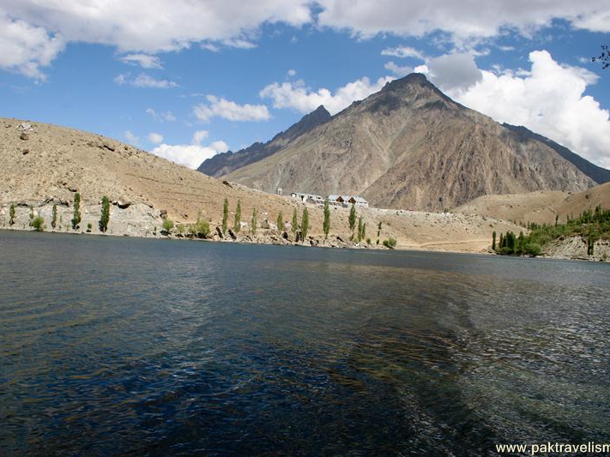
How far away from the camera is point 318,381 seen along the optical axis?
17.0 metres

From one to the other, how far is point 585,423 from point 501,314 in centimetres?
2174

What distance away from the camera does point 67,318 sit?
24.2 m

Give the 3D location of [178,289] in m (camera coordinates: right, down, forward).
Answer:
(-10.92, 5.26, 37.70)

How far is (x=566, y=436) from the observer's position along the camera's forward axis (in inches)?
526

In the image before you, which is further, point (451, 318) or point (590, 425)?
point (451, 318)

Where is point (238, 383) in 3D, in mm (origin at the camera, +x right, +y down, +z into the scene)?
(-2498, 5806, 16359)

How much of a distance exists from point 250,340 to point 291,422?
9307 millimetres

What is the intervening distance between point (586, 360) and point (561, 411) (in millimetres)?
8715

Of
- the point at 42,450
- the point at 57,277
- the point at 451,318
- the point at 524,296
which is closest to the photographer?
the point at 42,450

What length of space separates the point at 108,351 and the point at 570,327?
29822 mm

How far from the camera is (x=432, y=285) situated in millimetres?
54481

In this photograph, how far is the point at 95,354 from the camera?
1854 cm

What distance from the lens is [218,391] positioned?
608 inches

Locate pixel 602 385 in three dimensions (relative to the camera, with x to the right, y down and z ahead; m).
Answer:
(12.48, 6.59, 18.36)

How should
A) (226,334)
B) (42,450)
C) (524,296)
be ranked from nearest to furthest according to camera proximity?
1. (42,450)
2. (226,334)
3. (524,296)

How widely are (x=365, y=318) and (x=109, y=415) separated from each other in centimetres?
1970

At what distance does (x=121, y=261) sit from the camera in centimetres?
5849

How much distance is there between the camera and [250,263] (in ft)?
229

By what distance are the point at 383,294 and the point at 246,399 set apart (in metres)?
29.7

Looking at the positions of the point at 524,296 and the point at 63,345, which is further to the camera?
the point at 524,296

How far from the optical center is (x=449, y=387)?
665 inches
